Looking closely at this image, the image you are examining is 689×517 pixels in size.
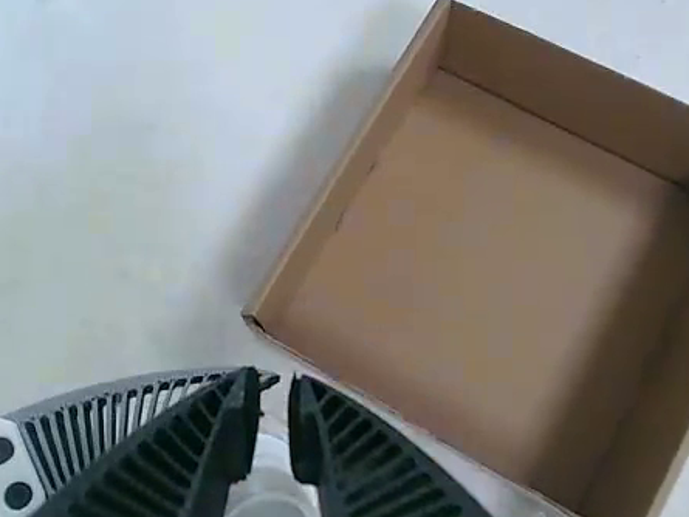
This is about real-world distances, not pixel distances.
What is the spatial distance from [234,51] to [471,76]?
0.350 ft

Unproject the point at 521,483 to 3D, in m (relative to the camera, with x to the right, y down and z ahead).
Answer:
(0.070, 0.089, 0.279)

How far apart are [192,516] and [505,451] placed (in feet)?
0.689

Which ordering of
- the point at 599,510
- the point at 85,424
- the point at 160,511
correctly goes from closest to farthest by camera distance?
the point at 160,511 → the point at 85,424 → the point at 599,510

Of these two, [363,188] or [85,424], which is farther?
[363,188]

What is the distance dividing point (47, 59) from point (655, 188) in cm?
27.4

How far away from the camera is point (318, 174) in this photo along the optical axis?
30.7cm

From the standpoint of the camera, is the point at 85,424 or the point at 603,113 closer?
the point at 85,424

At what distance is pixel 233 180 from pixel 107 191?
0.055 metres

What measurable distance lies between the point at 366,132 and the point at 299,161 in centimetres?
4.8

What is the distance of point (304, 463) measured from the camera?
11.6 cm

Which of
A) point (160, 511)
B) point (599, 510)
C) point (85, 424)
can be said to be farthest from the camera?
point (599, 510)

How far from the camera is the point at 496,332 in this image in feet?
0.959

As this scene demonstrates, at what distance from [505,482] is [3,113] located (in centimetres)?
26.6

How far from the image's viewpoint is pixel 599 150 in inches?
12.24

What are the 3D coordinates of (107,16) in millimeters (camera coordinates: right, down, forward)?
(-109, -111, 321)

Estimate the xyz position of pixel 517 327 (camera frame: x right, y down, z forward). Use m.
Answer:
(0.072, 0.029, 0.293)

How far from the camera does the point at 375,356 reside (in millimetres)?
288

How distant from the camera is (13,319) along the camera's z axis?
0.946ft

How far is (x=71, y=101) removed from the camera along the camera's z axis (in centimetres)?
31.0

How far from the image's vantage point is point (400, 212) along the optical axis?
30.2 centimetres

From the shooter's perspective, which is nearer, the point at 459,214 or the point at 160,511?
the point at 160,511

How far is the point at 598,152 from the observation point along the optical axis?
0.311m
